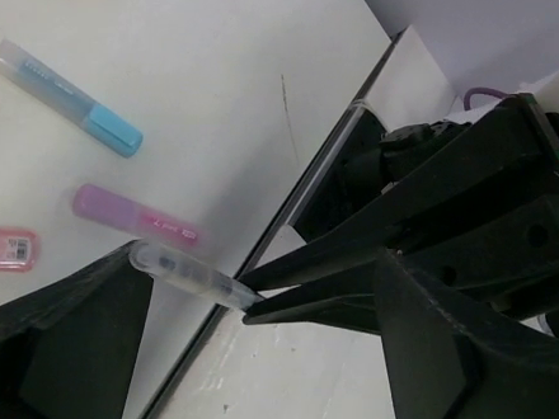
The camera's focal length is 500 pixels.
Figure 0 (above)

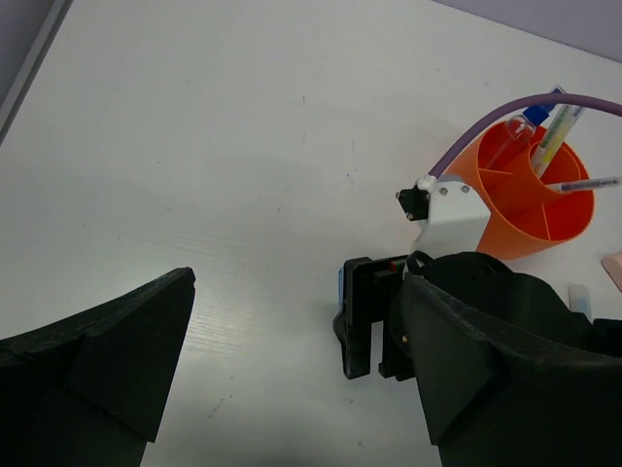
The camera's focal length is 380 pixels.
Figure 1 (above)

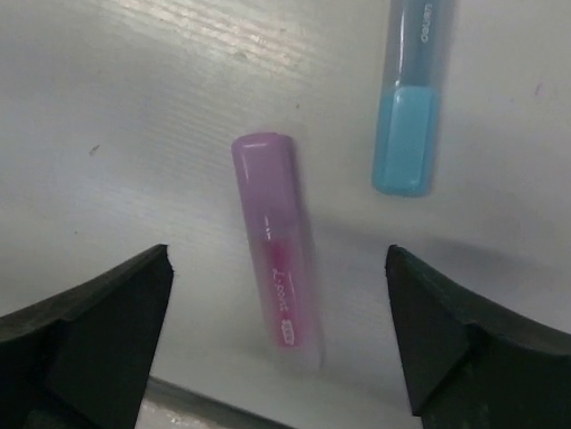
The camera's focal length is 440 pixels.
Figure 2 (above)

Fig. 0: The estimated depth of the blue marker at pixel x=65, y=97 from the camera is 35.7 centimetres.
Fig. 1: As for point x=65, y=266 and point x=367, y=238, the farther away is point x=367, y=238.
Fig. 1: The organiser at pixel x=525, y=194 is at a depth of 39.7 centimetres.
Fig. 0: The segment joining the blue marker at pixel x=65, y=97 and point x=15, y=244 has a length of 11.1 centimetres.
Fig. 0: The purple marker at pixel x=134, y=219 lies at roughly 37.4 centimetres from the camera.
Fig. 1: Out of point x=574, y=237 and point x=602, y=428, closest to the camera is point x=602, y=428.
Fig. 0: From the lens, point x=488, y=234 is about 16.3 centimetres away.
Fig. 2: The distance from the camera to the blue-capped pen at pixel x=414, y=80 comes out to 17.1 centimetres.
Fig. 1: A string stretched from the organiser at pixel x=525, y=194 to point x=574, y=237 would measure 6.6 centimetres.
